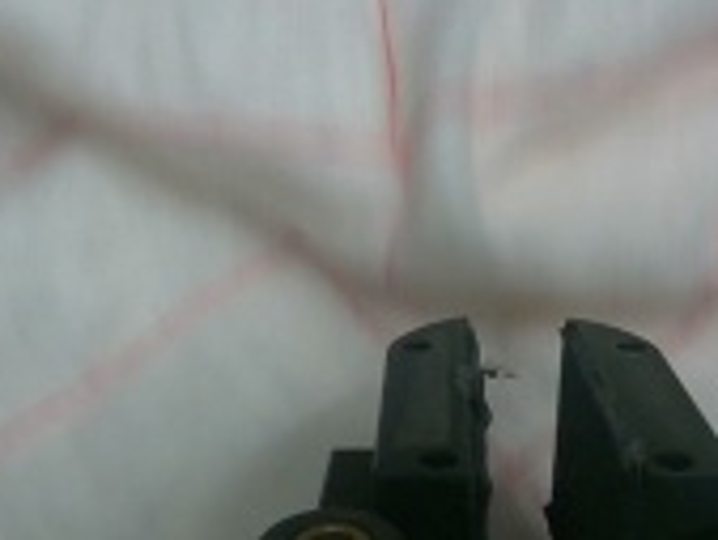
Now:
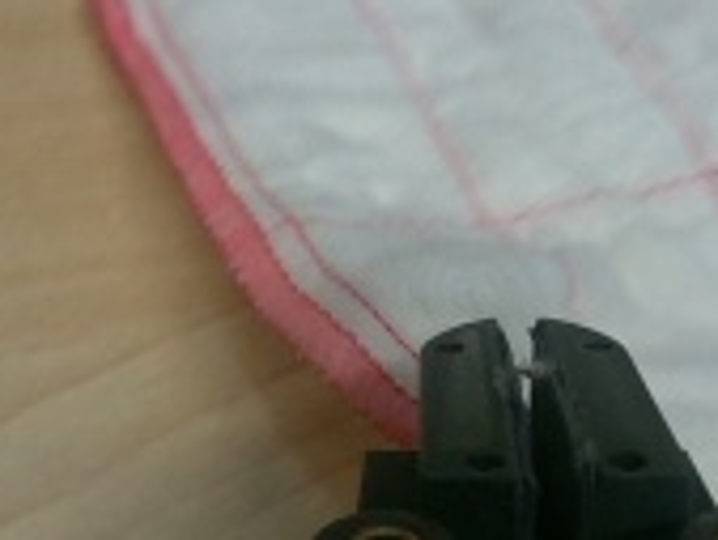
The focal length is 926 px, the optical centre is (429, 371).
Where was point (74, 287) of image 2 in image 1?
out of view
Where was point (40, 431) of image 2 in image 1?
out of view
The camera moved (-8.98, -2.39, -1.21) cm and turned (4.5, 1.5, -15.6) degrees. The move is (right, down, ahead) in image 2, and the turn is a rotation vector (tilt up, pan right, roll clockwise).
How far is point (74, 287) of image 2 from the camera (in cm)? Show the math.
Match in image 1: out of view, so can't triangulate
Estimated depth ~ 13.9 cm
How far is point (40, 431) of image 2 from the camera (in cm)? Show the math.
Match in image 1: out of view, so can't triangulate
Estimated depth ~ 12.7 cm
